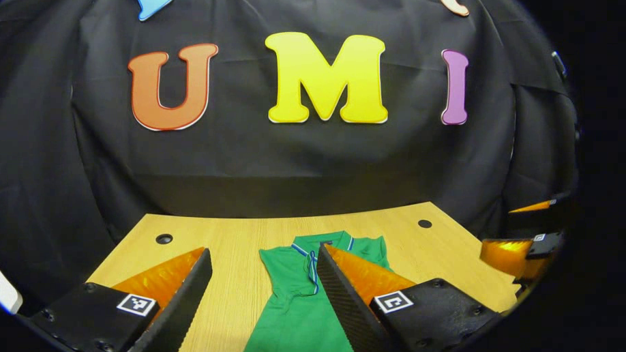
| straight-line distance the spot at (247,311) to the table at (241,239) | 0.25 m. |
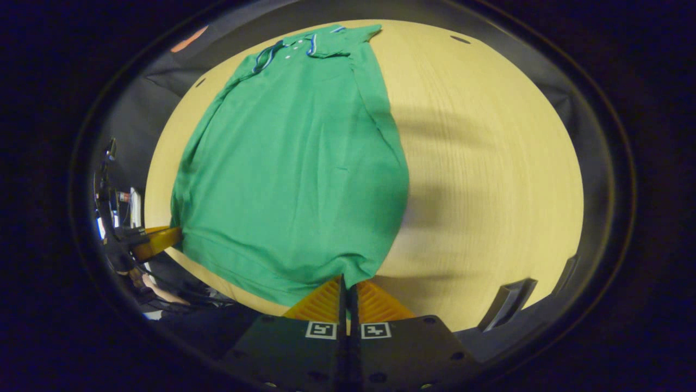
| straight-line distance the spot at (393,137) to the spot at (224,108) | 0.26 m. |
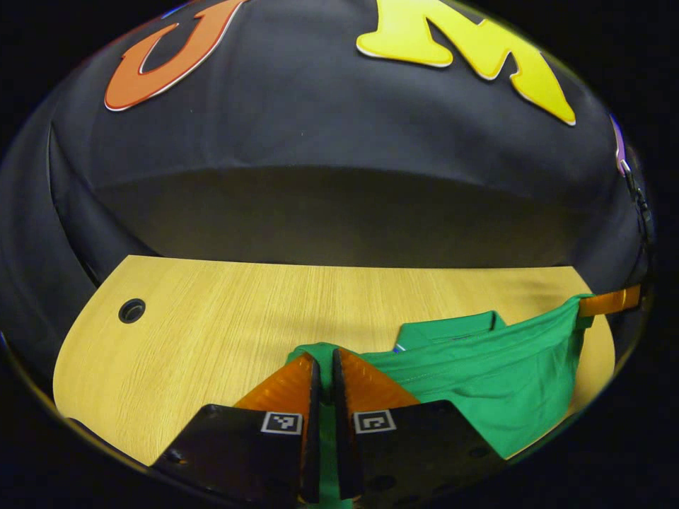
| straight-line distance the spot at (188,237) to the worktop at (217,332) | 0.18 m. |
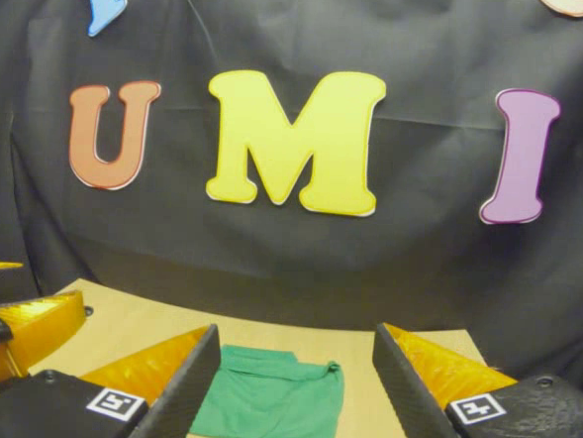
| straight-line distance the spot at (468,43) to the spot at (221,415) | 0.93 m. |
